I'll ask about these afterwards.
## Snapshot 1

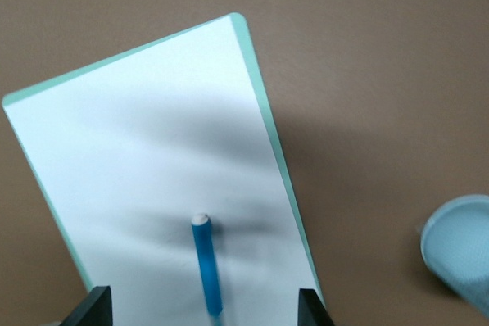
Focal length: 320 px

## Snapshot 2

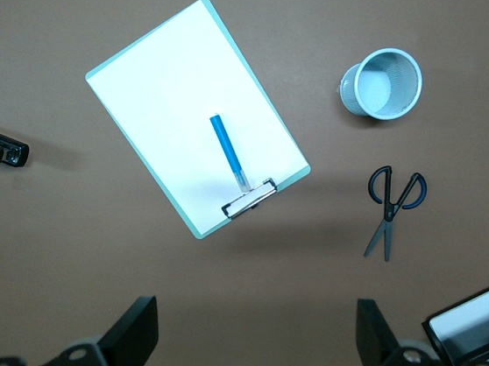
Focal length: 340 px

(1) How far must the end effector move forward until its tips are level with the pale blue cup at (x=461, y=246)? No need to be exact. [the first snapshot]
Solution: About 7cm.
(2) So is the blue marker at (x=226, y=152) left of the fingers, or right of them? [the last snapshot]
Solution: Left.
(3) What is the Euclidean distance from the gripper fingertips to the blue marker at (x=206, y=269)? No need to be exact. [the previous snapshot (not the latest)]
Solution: About 13cm.
